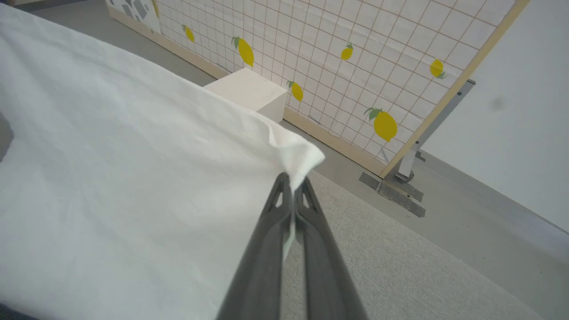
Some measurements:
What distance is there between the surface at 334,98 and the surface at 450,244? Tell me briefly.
Straight line: 0.630 m.
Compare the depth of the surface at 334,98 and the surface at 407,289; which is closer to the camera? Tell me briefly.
Closer: the surface at 407,289
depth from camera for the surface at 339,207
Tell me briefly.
About 0.296 m.
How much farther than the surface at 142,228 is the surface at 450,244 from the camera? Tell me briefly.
Just about 0.519 m.
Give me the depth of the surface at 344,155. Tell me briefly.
It's roughly 0.876 m from the lens.
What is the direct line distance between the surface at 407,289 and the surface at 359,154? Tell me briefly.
Approximately 0.641 m.
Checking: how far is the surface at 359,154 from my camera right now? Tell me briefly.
0.836 m or so.
